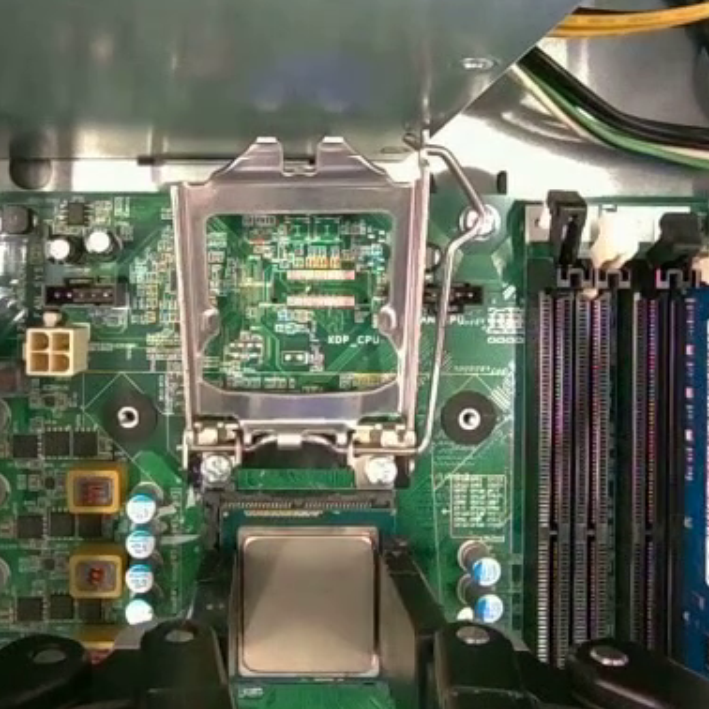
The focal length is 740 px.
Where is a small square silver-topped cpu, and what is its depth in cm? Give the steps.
Pixel: (308, 580)
Opposite edges: (307, 529), (307, 676)
Apparent span = 676 - 529 = 147 px
Physical span ~ 3.1 cm
Depth = focal length * physical span / apparent span = 740 * 3.1 / 147 = 15.6 cm
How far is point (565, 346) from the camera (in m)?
0.16
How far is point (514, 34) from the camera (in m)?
0.09
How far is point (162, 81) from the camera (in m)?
0.11
